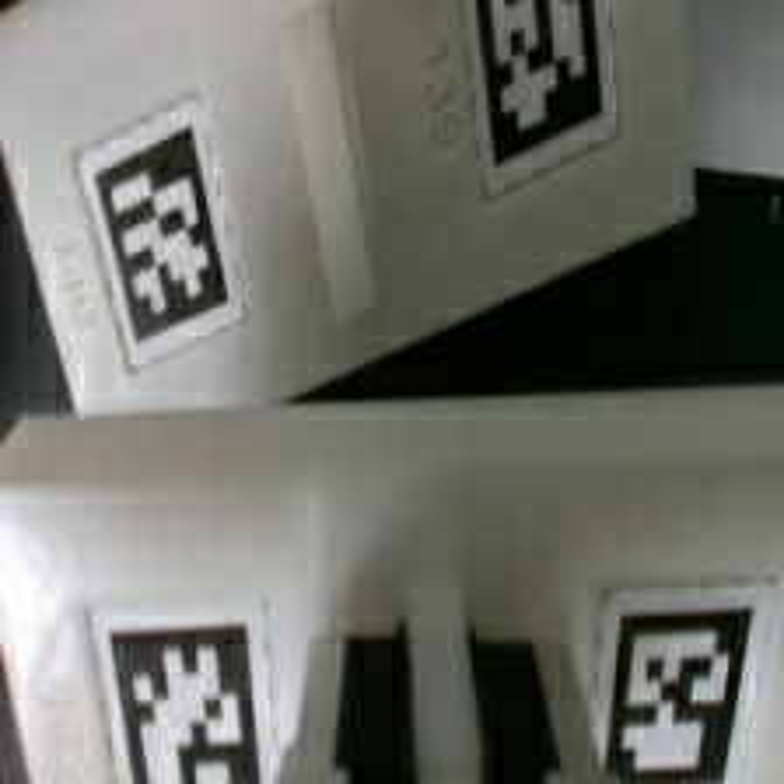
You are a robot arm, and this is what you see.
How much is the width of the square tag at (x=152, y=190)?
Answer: I'd put it at 2.4 cm.
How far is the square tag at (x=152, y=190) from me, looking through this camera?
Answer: 10.6 cm.
